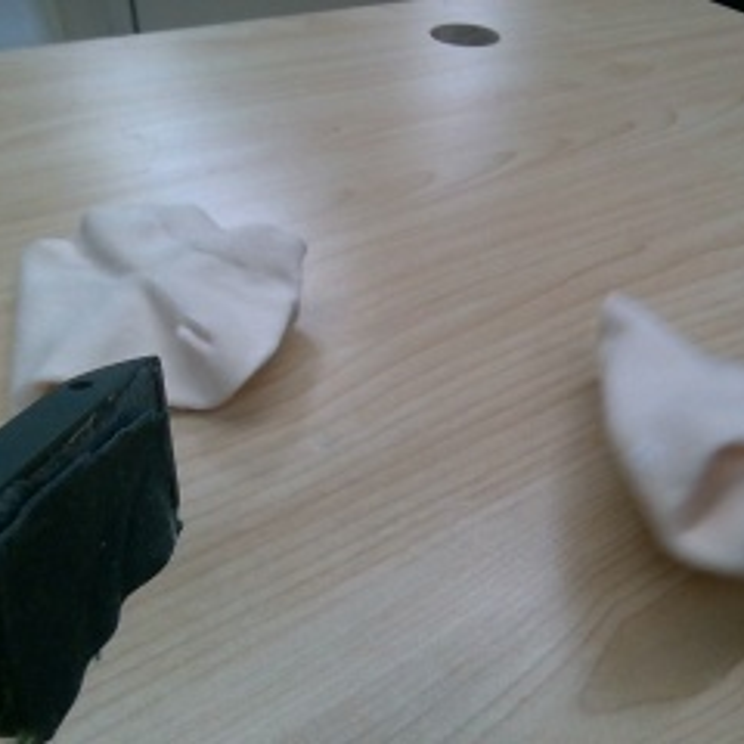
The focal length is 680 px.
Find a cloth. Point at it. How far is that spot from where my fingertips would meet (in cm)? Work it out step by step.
Where the fingertips would meet: pixel (488, 417), depth: about 11.4 cm
Cloth: pixel (162, 286), depth: about 20.8 cm
Forward = object depth - fingertip depth = 20.8 - 11.4 = 9.4 cm
Right of the fingertips: about -9.3 cm
Down from the fingertips: about -3.4 cm
Total distance = sqrt(forward^2 + right^2 + down^2) = sqrt(9.4^2 + (-9.3)^2 + (-3.4)^2) = 13.7 cm
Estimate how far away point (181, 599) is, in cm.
15.9
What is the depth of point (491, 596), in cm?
16.5
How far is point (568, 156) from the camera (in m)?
0.342
